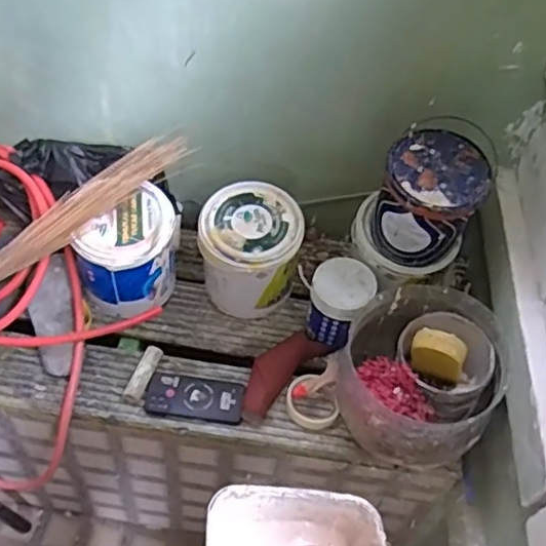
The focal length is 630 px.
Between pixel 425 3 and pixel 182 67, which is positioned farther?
pixel 182 67

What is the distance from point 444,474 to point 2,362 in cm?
81.4

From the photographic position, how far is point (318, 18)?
98.1 centimetres

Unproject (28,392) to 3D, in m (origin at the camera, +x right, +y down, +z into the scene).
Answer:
(-0.433, 0.212, 1.110)

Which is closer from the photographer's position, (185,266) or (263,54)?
(263,54)

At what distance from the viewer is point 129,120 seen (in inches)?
45.85

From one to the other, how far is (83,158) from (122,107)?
0.427 feet

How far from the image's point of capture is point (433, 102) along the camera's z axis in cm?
106.7

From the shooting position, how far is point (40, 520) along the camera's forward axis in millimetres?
1506

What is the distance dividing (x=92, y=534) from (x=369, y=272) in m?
0.939

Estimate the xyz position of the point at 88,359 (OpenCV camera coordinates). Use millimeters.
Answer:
(-341, 160, 1162)

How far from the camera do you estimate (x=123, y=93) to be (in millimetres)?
1127

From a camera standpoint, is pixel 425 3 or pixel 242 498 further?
pixel 425 3

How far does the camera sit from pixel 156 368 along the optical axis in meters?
1.150

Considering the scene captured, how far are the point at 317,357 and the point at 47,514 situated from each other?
2.705 ft

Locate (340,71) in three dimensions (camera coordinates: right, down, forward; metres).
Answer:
(0.111, -0.335, 1.052)

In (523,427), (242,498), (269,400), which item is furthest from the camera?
(269,400)

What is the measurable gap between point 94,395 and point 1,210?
0.499 meters

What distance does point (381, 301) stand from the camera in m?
1.039

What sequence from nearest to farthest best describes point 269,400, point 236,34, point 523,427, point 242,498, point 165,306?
point 242,498 → point 523,427 → point 236,34 → point 269,400 → point 165,306

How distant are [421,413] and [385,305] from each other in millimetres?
188

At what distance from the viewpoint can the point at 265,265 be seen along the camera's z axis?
1.102 metres

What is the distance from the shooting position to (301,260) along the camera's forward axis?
1325mm
